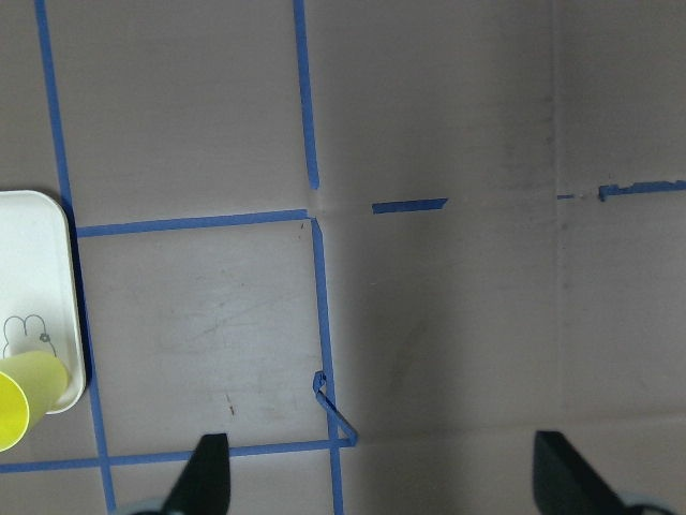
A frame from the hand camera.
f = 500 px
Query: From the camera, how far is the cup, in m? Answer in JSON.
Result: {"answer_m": 0.444}
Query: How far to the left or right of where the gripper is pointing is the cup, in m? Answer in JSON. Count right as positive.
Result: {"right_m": -0.292}
